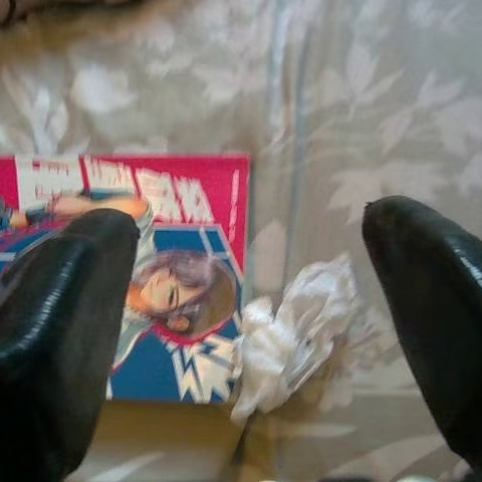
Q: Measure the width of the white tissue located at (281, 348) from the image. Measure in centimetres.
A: About 4.4 centimetres.
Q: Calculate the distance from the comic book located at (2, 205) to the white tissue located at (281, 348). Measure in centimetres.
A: About 18.7 centimetres.
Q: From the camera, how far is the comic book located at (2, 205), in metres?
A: About 0.247 metres.
